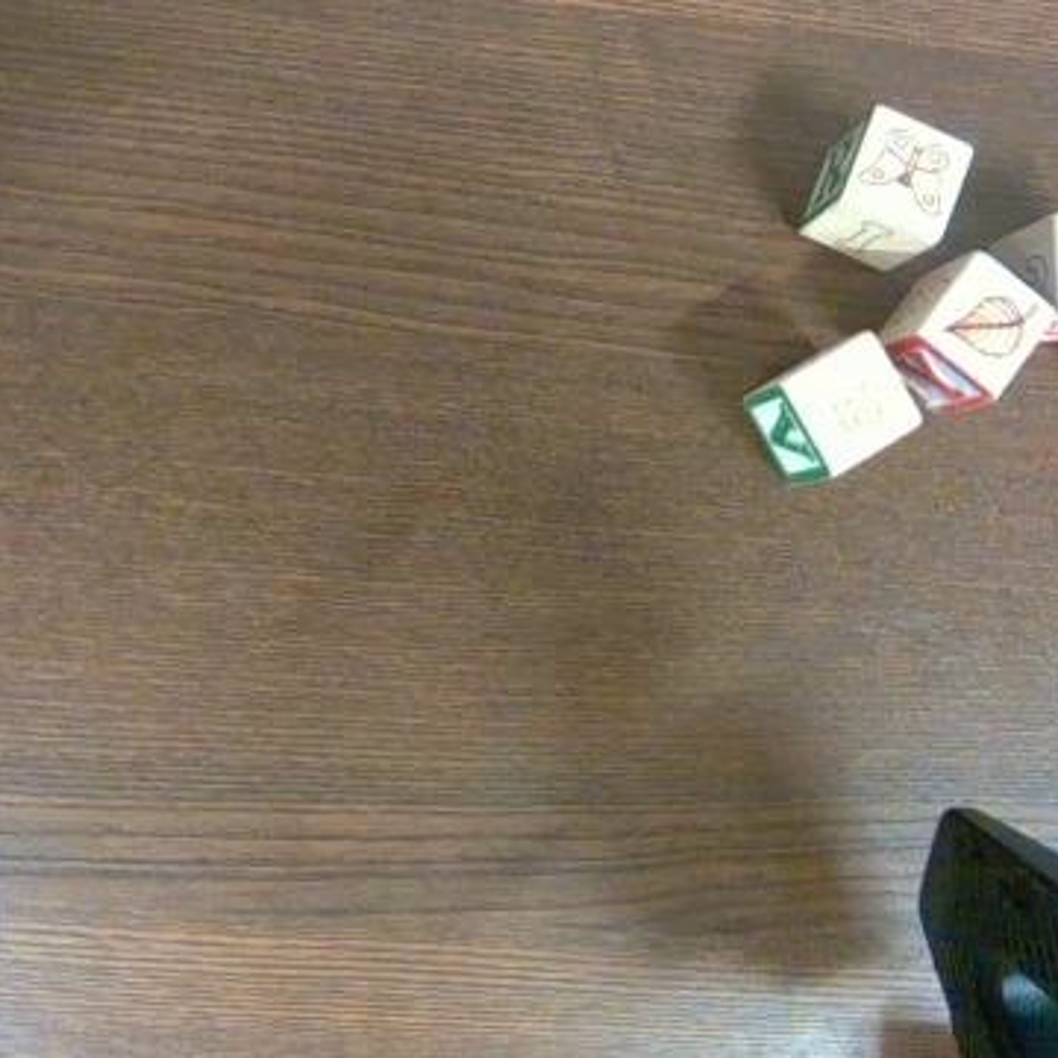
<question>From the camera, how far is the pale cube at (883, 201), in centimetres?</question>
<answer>25.9 cm.</answer>
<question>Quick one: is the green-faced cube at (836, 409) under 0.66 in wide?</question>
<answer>No.</answer>
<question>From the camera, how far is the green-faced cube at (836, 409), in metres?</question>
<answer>0.256 m.</answer>
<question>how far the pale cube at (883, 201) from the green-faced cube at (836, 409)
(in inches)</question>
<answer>2.3 in.</answer>
